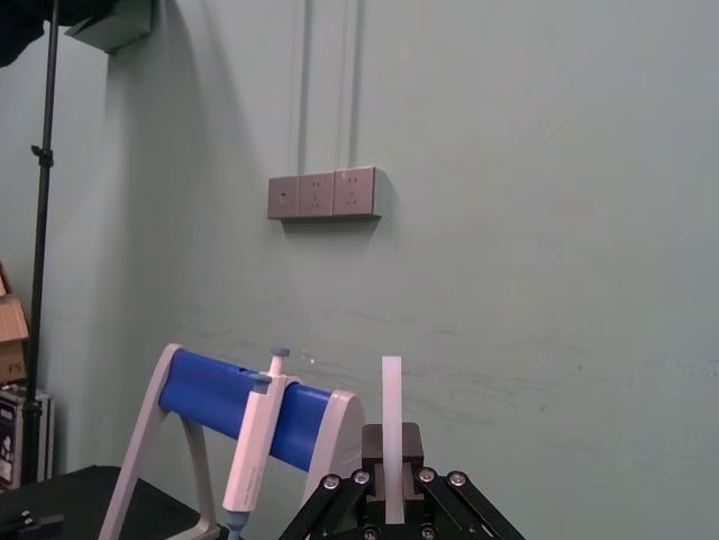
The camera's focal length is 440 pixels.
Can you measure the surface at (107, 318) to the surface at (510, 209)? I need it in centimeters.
123.4
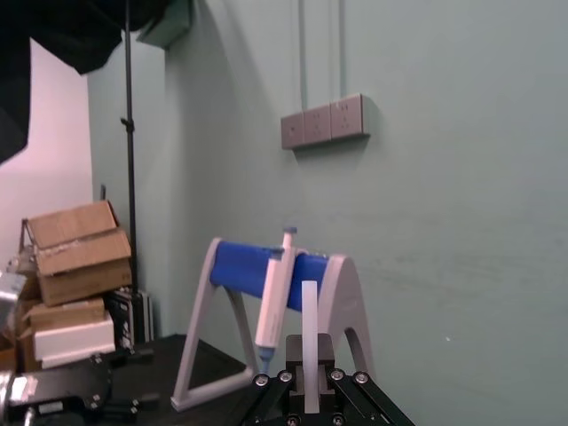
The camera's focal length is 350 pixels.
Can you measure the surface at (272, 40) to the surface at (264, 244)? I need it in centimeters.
60.6
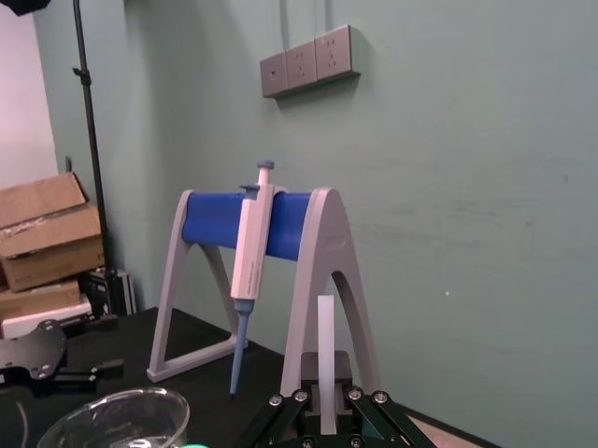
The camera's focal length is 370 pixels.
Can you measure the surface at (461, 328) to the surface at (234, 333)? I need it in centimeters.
40.3
